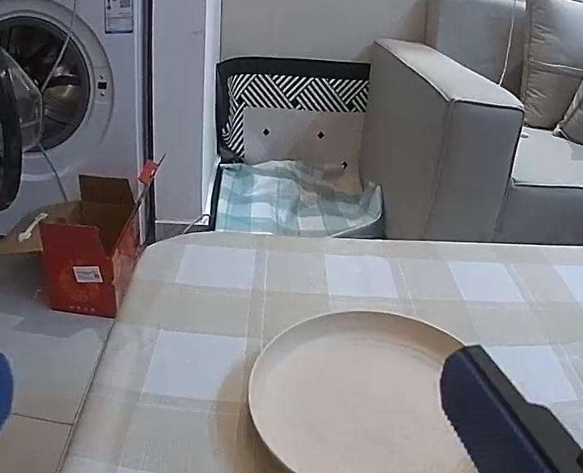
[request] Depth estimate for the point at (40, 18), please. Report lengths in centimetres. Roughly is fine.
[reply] It's roughly 100 cm from the lens.
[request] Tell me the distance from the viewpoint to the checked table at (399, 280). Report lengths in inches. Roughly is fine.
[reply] 21 in.
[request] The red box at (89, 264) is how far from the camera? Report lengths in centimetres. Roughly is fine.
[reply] 102 cm, roughly.
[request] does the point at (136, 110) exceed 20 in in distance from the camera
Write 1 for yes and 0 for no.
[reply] 1
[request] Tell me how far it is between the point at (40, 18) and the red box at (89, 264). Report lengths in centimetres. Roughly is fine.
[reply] The distance is about 59 cm.
